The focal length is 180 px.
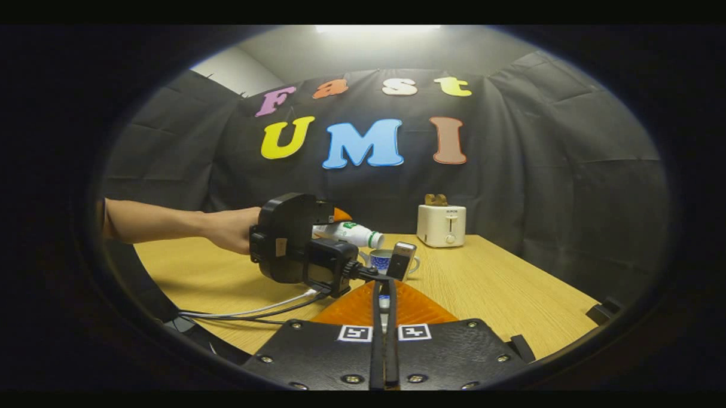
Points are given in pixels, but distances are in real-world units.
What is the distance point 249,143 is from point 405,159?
0.885 metres

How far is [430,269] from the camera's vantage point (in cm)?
37.0

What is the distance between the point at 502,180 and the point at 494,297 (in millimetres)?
714

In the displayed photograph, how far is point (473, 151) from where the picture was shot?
69.6cm

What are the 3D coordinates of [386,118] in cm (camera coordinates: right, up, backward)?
(10.2, 46.4, -75.9)

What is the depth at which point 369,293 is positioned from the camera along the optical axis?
113 millimetres

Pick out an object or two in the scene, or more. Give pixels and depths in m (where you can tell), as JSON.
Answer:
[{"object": "teapot lid", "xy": [383, 301], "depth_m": 0.099}, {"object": "wooden table", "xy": [496, 291], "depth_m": 0.212}, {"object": "bottle", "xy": [347, 233]}, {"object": "cream toaster", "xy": [441, 226], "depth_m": 0.544}]

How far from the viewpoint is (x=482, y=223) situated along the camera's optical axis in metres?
0.692

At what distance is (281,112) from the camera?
0.837 metres

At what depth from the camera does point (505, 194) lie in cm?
65.4

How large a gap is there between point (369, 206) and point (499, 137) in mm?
811

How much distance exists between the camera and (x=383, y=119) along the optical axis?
2.495 ft

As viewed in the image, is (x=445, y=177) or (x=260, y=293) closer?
(x=260, y=293)

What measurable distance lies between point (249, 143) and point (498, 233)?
1.443 m

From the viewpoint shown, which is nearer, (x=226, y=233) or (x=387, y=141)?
(x=226, y=233)

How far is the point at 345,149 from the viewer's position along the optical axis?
0.785 m

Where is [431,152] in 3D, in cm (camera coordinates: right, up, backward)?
(29.8, 27.0, -73.4)

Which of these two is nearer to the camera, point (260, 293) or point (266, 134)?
point (260, 293)
